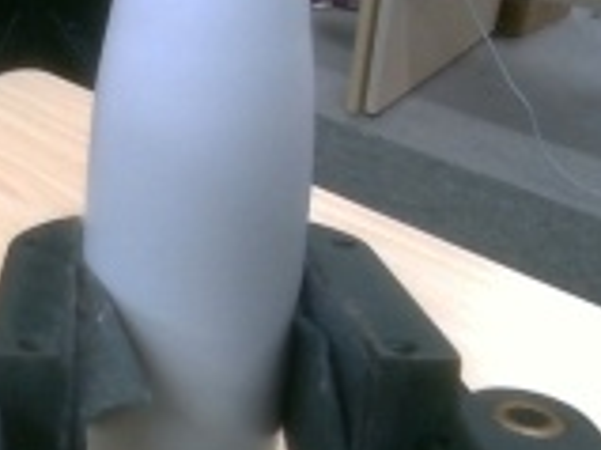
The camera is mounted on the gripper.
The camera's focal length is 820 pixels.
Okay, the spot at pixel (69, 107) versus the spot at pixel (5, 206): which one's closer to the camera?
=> The spot at pixel (5, 206)
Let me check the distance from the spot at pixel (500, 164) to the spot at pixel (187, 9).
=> Approx. 203.4 cm
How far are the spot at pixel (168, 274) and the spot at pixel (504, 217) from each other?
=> Approx. 186.3 cm
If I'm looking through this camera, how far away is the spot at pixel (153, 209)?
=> Approx. 8.3 cm
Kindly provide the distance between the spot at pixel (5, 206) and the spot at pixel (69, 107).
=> Approx. 11.6 cm
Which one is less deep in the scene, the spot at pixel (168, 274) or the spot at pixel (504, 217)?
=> The spot at pixel (168, 274)
